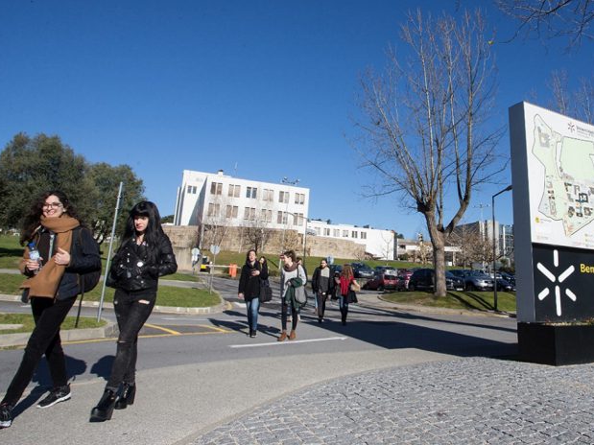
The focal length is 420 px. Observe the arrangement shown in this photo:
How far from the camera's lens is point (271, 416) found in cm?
380

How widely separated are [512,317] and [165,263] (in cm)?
1871

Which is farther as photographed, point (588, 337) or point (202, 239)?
point (202, 239)

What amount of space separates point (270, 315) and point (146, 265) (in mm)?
10660

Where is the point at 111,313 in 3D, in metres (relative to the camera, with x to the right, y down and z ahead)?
(-5.42, 2.66, 12.59)

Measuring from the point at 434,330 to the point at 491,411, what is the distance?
8130mm

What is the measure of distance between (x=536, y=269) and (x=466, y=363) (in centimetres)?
197

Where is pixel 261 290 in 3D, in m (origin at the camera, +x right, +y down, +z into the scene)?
(-0.76, 1.46, 9.16)

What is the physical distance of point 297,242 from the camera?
74165 millimetres

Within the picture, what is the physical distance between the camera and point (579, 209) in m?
7.64

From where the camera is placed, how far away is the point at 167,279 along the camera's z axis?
27.4 meters

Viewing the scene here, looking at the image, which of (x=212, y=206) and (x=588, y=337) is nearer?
(x=588, y=337)

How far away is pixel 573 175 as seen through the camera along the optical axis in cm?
776

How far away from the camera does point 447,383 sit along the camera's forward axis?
16.9 feet

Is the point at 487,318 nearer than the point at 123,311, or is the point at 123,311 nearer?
the point at 123,311

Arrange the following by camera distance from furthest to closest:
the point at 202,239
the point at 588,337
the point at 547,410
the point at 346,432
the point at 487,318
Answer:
the point at 202,239, the point at 487,318, the point at 588,337, the point at 547,410, the point at 346,432

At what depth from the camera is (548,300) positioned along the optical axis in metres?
6.91

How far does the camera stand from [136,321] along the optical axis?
13.1 feet

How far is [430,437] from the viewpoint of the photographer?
3.36 metres

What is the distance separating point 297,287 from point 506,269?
6611 centimetres

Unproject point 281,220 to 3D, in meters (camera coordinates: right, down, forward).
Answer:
(-2.74, -0.42, 76.45)

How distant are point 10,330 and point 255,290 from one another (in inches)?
177

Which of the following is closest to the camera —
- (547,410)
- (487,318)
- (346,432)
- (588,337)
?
(346,432)
